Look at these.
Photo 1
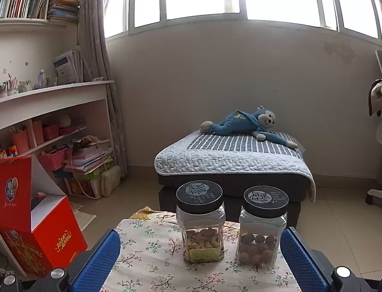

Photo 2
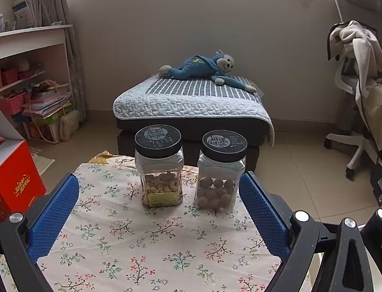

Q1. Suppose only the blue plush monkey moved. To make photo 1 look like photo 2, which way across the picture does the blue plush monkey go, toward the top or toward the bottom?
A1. toward the top

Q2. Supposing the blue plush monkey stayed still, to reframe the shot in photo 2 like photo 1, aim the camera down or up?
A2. up

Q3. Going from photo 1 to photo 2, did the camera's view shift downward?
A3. yes

